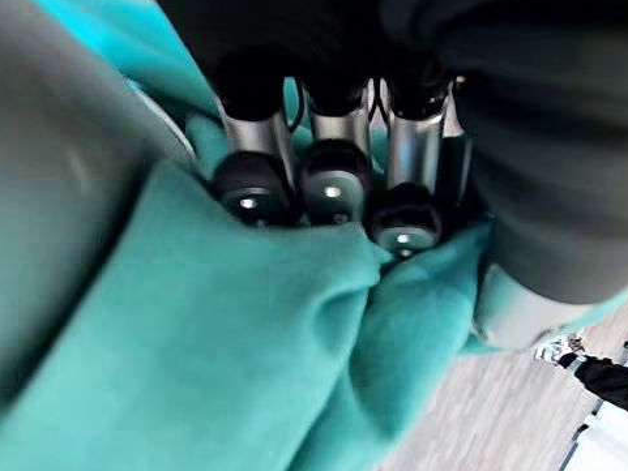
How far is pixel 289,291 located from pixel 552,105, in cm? 6.4 cm
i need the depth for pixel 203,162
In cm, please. 14.0 cm
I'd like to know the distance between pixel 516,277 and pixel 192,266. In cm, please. 8.0 cm
